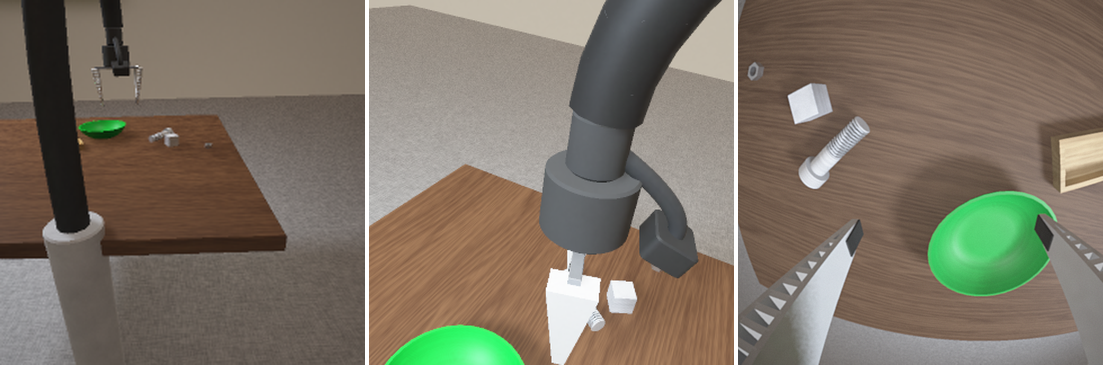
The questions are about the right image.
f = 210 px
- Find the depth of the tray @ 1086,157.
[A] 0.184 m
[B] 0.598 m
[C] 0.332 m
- [A] 0.184 m
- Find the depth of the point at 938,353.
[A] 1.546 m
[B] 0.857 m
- [A] 1.546 m
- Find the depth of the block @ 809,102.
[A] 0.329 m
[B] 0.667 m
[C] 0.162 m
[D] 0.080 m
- [C] 0.162 m
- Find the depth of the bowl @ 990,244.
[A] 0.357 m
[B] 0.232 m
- [B] 0.232 m
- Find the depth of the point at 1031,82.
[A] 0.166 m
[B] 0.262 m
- [A] 0.166 m
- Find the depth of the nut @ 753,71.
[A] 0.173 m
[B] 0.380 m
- [A] 0.173 m
